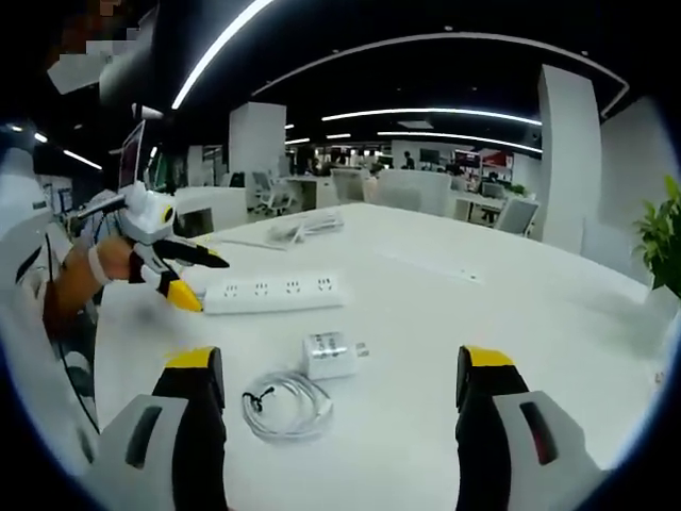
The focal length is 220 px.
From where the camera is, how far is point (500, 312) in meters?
0.302

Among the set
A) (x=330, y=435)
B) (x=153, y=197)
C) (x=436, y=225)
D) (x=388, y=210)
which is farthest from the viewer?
(x=388, y=210)

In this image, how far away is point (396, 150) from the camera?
5.036 meters

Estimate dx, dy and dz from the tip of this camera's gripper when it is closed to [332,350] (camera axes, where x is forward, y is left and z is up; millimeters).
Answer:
(73, 19, -35)

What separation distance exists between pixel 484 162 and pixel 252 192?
17.223ft

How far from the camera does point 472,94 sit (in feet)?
9.435

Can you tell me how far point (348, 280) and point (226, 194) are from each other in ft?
6.960

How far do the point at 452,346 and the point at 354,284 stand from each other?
0.199m

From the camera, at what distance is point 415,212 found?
1099 mm

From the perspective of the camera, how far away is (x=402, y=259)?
508 millimetres

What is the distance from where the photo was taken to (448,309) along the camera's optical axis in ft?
1.055

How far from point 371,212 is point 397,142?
4885mm

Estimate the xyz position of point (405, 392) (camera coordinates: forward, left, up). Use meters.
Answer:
(0.189, -0.066, -0.137)

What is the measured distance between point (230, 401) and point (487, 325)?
1.149 feet

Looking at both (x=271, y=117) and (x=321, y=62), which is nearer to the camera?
(x=321, y=62)

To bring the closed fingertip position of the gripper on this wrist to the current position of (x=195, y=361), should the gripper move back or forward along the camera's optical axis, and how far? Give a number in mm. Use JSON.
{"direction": "back", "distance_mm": 49}

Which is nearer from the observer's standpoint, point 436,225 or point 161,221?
point 161,221

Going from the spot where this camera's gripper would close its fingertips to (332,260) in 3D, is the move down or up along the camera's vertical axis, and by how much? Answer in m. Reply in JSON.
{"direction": "up", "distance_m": 0.046}

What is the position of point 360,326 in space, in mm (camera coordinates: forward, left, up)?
(288, -26, -93)

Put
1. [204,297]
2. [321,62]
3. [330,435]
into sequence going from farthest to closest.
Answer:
[321,62], [204,297], [330,435]

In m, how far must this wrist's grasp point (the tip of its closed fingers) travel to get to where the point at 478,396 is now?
0.077

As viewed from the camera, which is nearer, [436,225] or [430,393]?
[430,393]

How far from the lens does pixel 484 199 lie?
8.529ft

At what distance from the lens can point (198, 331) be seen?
0.253 m

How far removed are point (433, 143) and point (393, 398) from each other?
576.3 cm

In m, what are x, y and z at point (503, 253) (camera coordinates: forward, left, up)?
(0.570, -0.511, 0.006)

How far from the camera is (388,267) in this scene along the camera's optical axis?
46.3 centimetres
